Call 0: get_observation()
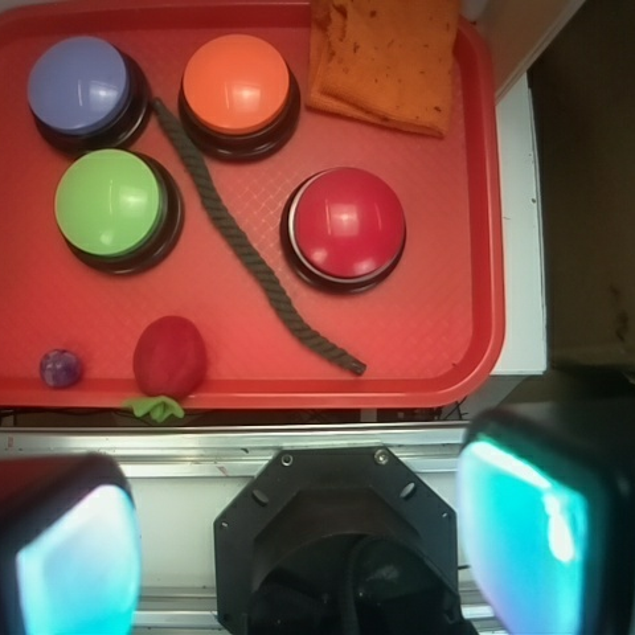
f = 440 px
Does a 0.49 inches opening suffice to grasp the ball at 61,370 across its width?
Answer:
no
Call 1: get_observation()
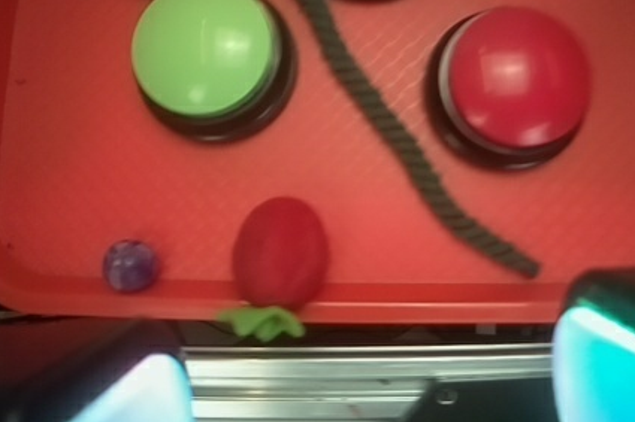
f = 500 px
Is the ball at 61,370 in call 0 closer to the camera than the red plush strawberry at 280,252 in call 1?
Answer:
no
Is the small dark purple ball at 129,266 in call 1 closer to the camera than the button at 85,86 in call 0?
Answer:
yes
